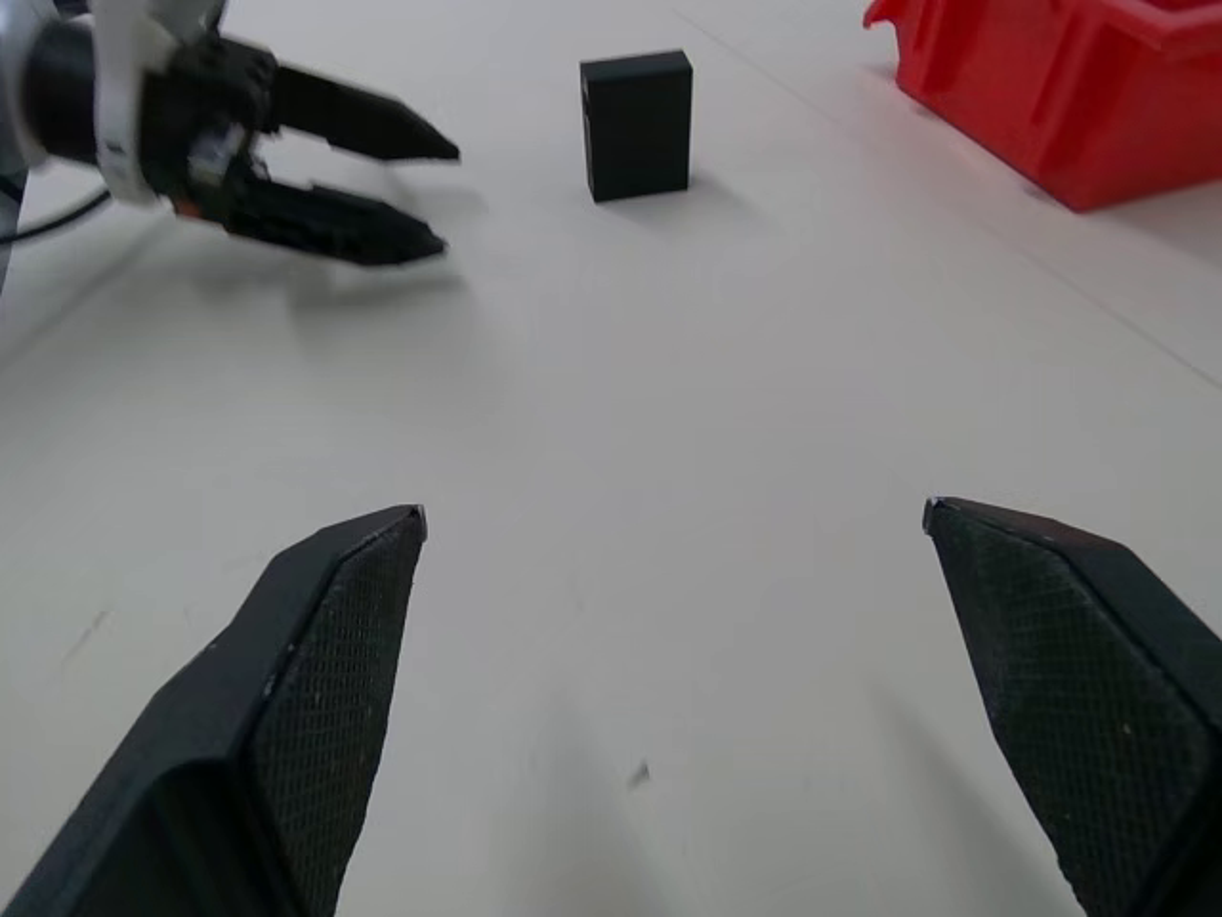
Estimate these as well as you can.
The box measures 1.8 in across.
